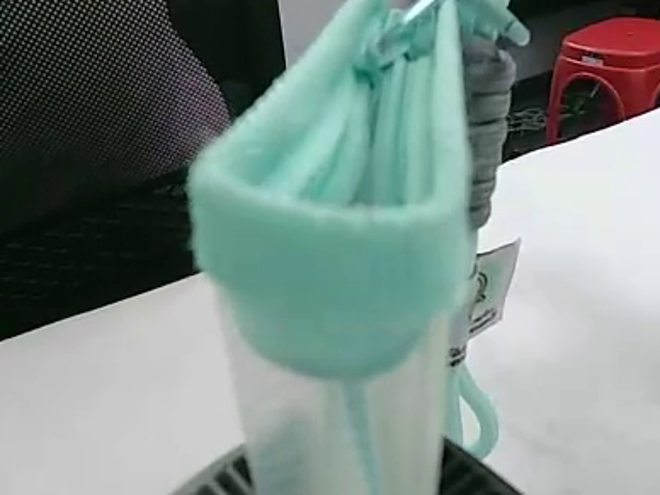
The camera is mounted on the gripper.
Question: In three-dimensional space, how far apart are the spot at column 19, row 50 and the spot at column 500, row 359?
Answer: roughly 44.3cm

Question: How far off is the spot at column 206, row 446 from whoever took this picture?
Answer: The spot at column 206, row 446 sits about 34.7cm away.

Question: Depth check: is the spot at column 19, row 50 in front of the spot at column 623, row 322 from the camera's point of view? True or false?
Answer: False.

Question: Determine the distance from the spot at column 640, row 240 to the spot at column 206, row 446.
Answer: Close to 26.5cm.

